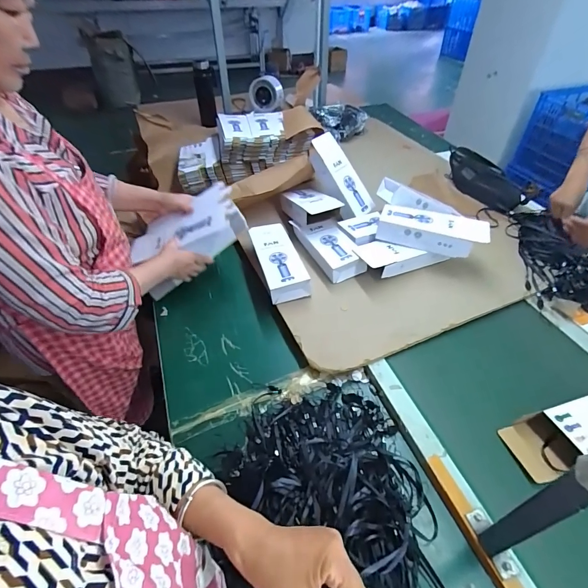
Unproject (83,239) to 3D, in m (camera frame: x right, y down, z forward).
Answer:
(-0.367, -0.095, 0.622)

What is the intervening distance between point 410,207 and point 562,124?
5.519ft

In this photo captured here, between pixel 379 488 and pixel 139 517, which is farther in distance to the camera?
pixel 379 488

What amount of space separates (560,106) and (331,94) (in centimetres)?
130.7

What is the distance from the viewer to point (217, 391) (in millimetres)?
721

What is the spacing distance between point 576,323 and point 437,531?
0.566 m

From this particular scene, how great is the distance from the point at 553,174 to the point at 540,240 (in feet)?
4.333

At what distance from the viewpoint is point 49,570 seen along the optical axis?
0.203 m

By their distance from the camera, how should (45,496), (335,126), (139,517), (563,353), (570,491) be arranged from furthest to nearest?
(335,126) → (563,353) → (570,491) → (139,517) → (45,496)

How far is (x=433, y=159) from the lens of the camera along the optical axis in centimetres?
134.3

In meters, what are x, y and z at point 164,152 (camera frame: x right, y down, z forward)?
(-0.505, -0.554, 1.393)

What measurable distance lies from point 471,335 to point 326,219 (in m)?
0.476

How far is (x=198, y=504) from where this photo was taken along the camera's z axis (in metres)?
0.343

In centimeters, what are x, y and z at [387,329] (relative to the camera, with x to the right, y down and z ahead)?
(22.1, 8.4, 84.4)

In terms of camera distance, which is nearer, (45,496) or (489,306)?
(45,496)

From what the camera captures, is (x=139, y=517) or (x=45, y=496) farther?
(x=139, y=517)

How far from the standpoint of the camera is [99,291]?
58.9 centimetres

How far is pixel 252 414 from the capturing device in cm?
67.8

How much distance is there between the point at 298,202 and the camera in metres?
1.006

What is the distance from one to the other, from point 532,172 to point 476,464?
1.993m

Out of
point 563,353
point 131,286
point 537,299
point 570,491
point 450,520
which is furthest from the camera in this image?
point 537,299

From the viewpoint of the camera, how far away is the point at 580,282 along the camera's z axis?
0.875 meters

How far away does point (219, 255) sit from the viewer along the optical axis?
0.891m
